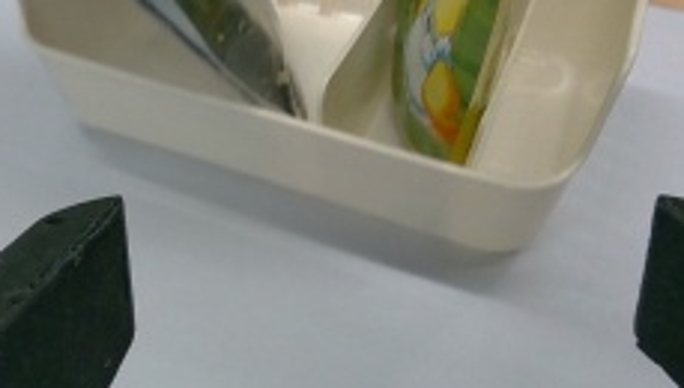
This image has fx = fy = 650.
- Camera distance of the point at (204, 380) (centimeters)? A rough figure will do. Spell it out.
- Twenty-one centimetres
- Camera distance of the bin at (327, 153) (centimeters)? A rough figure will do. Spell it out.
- Twenty-three centimetres
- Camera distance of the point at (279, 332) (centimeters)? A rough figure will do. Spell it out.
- Twenty-two centimetres
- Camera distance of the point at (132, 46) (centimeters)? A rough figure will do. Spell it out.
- Thirty-two centimetres
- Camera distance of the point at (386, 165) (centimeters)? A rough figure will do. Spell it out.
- Twenty-two centimetres
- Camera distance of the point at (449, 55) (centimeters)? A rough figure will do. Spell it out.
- Twenty centimetres
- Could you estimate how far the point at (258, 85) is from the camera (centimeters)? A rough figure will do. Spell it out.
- Twenty-two centimetres
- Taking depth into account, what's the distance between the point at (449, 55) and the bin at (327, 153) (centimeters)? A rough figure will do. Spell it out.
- Five centimetres
